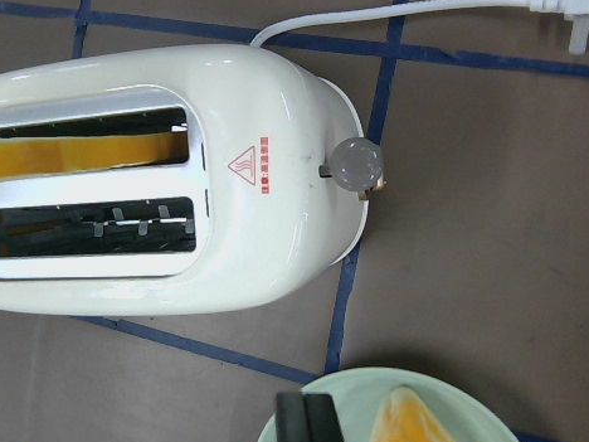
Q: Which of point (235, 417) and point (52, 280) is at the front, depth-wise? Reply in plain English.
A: Point (52, 280).
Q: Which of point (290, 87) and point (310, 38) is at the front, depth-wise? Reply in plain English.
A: Point (290, 87).
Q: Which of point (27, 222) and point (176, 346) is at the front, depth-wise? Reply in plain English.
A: Point (27, 222).
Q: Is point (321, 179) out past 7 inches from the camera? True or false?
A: True.
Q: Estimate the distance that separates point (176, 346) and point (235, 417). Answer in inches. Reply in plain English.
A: Roughly 2.8 inches in a straight line.
